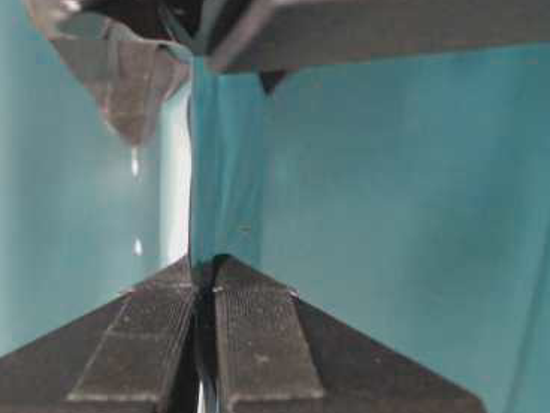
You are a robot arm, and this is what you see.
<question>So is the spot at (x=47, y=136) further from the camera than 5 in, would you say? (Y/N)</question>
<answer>Y</answer>
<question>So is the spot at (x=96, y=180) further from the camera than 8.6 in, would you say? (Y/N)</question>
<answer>Y</answer>
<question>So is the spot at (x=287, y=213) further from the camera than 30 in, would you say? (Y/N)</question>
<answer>N</answer>
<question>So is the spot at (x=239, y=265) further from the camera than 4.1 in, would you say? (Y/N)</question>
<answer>Y</answer>
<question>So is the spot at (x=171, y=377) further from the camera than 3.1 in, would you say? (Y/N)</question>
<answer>Y</answer>
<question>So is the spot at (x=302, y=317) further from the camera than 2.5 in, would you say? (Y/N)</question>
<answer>Y</answer>
